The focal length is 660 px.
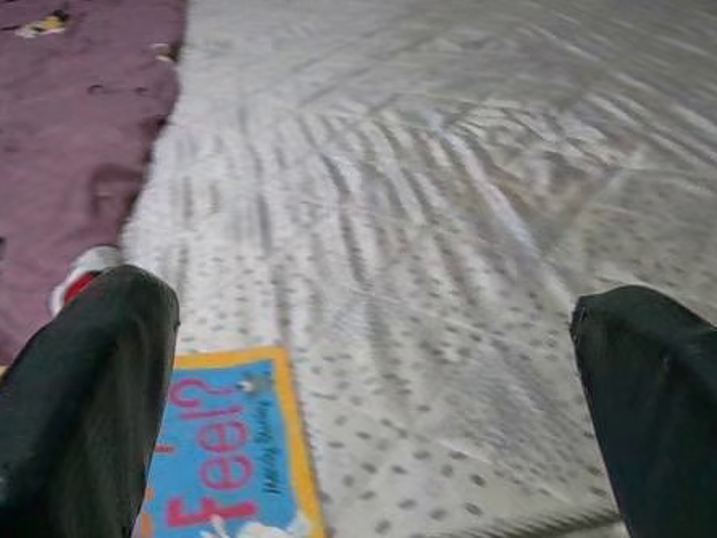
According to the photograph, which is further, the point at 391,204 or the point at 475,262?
the point at 391,204

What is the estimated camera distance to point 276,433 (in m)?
0.368

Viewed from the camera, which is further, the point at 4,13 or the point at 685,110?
the point at 4,13

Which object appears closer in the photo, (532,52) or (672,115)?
(672,115)

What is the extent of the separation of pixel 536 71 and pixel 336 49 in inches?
12.15

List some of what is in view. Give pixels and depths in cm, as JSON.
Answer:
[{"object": "book", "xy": [217, 500], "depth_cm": 32.9}]

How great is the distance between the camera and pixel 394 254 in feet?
1.740

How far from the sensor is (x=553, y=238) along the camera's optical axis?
0.537 meters

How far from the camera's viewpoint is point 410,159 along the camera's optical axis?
2.208ft

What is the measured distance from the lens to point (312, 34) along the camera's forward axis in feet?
3.559

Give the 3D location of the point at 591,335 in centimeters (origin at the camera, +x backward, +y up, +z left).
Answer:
(-10.0, -1.0, -3.5)

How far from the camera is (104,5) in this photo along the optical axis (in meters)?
1.200

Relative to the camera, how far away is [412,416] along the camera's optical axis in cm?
38.8

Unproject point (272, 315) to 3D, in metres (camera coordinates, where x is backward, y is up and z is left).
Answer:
(-0.473, -0.034, 0.063)

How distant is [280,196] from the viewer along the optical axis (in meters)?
0.624

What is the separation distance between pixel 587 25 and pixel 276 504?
0.960 metres

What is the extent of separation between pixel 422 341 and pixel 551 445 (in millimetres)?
110

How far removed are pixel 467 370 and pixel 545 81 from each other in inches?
21.25
